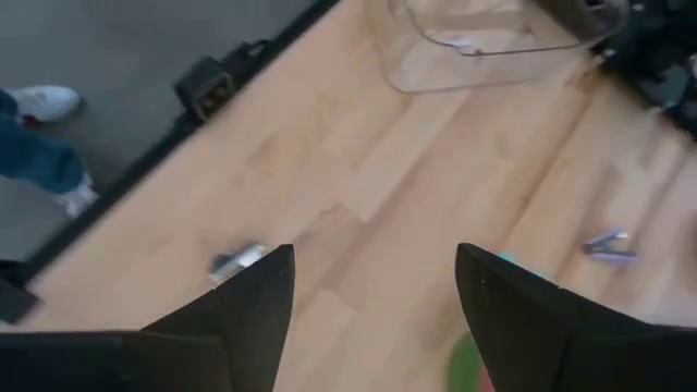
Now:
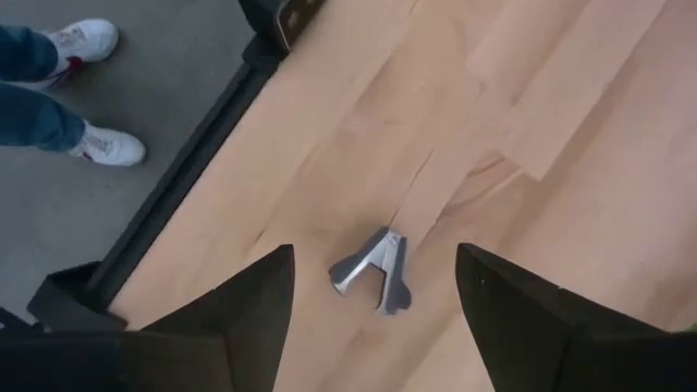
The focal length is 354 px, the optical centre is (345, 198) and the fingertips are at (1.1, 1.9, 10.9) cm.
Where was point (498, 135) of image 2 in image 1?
[340, 189]
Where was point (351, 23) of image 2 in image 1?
[249, 111]
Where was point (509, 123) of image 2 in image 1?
[348, 182]
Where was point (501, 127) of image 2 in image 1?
[343, 184]
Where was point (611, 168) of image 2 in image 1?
[413, 218]
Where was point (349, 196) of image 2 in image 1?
[234, 218]
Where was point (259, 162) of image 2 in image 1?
[173, 191]
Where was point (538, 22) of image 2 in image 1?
[370, 124]
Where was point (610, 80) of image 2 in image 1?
[414, 162]
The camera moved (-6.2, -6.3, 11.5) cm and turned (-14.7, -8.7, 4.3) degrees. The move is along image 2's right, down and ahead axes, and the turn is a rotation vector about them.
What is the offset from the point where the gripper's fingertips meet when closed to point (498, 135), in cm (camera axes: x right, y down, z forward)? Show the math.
Match in image 1: (340, 189)
Lens distortion: small
Corrected for the turn = (340, 189) rotated by (14.7, 8.7, -4.3) degrees = (391, 93)
Parallax in x = 391 − 498 = -107 px
Pixels from centre = 391 − 345 = 46 px
Depth = (focal length × move right − pixels from centre × move ahead) / parallax = (354 × (-6.2) − 46 × 11.5) / (-107) = (-2194.8 − 529) / (-107) = -2723.8 / (-107) = 25.5 cm
Right of the camera = (x − centre x) × depth / focal length = (498 − 345) × 25.5 / 354 = 11.0 cm
Down from the camera = (y − centre y) × depth / focal length = (135 − 198) × 25.5 / 354 = -4.5 cm
Offset = (right, down, depth) − fingertips = (11.0, -4.5, 25.5) − (1.1, 1.9, 10.9) = (9.9, -6.4, 14.6) cm
Is that point where the fingertips would close? no
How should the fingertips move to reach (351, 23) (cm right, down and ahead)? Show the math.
Match in image 1: (249, 111)
Lens distortion: small
Corrected for the turn = (249, 111) rotated by (14.7, 8.7, -4.3) degrees = (288, 17)
Parallax in x = 288 − 351 = -63 px
Pixels from centre = 288 − 345 = -57 px
Depth = (focal length × move right − pixels from centre × move ahead) / parallax = (354 × (-6.2) − (-57) × 11.5) / (-63) = (-2194.8 − (-655.5)) / (-63) = -1539.3 / (-63) = 24.4 cm
Right of the camera = (x − centre x) × depth / focal length = (351 − 345) × 24.4 / 354 = 0.4 cm
Down from the camera = (y − centre y) × depth / focal length = (23 − 198) × 24.4 / 354 = -12.1 cm
Offset = (right, down, depth) − fingertips = (0.4, -12.1, 24.4) − (1.1, 1.9, 10.9) = (-0.7, -14.0, 13.5) cm
Is that point where the fingertips would close? no
